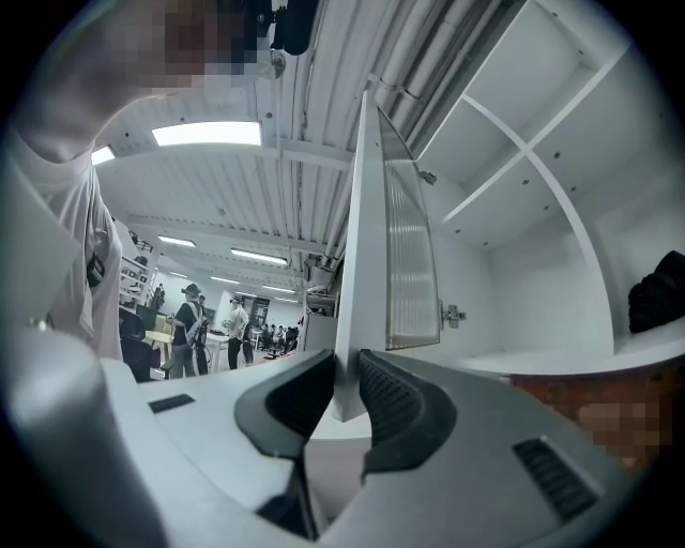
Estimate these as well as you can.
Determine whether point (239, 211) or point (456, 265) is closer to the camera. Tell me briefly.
Point (456, 265), I think.
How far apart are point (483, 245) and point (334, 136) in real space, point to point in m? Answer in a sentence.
They're about 1.59m apart.
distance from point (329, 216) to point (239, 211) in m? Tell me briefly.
1.52m or so.
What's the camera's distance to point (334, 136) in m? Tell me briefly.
1.27m.
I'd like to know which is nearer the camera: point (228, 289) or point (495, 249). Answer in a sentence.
Pretty sure it's point (495, 249).
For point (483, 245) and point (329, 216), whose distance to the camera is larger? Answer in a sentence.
The more distant is point (329, 216).
